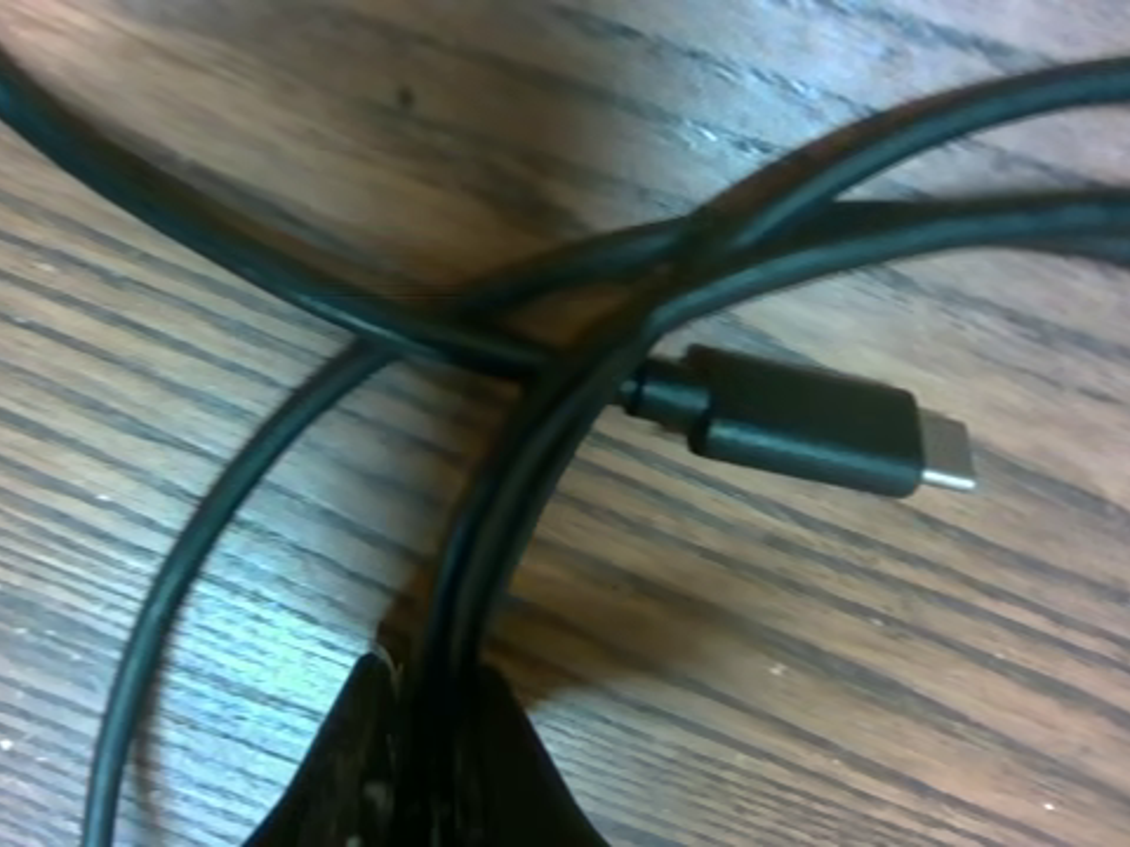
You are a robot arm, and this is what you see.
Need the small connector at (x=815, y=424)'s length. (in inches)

1.5 inches

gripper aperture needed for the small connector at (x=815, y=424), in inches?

0.4 inches

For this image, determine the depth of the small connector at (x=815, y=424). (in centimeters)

7.9 centimeters

